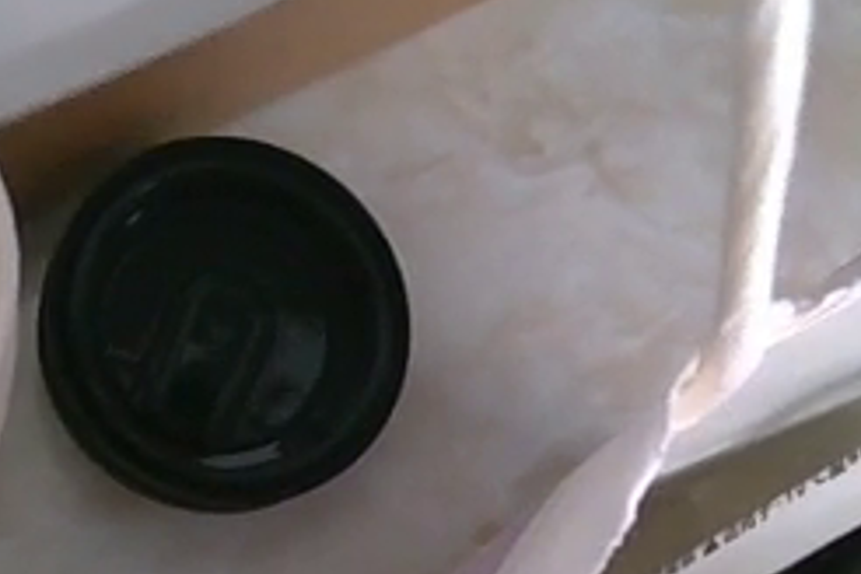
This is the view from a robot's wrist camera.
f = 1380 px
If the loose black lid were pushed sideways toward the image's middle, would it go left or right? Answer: Right
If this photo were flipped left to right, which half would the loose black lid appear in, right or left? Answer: Right
